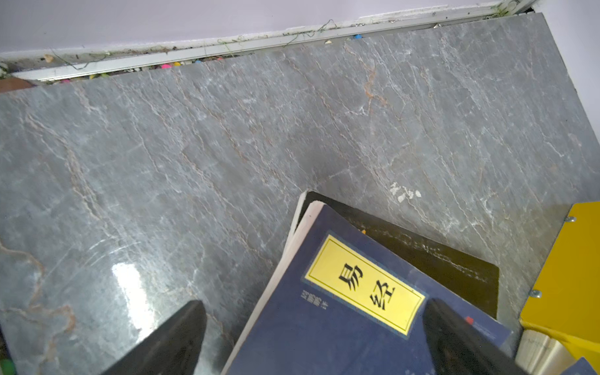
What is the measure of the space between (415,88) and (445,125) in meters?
0.053

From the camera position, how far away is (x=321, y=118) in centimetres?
20.3

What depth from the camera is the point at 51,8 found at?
0.151 meters

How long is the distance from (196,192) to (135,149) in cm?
4.8

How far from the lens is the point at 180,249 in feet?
0.506

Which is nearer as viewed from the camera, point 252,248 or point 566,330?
point 252,248

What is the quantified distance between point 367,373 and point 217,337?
0.343 feet

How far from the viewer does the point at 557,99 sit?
33.2 cm

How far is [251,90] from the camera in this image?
0.188 m

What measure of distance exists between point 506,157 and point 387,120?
18.4 cm

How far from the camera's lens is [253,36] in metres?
0.205

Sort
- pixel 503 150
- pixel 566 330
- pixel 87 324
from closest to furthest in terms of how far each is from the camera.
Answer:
pixel 87 324, pixel 566 330, pixel 503 150

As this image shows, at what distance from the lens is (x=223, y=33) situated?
0.193 metres

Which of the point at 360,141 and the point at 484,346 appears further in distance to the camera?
the point at 360,141

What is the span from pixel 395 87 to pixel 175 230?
24.3 cm

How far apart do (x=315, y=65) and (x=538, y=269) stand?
341mm

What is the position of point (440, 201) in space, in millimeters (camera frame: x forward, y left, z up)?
(227, -149, -14)

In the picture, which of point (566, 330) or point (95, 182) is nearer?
point (95, 182)

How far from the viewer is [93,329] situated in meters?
0.135

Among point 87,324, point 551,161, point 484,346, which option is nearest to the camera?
point 484,346

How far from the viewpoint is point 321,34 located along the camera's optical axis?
0.250m

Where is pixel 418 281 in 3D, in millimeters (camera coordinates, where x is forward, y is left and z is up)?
(162, -89, -65)

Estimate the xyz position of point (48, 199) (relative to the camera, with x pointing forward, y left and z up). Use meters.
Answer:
(0.140, 0.151, -0.006)
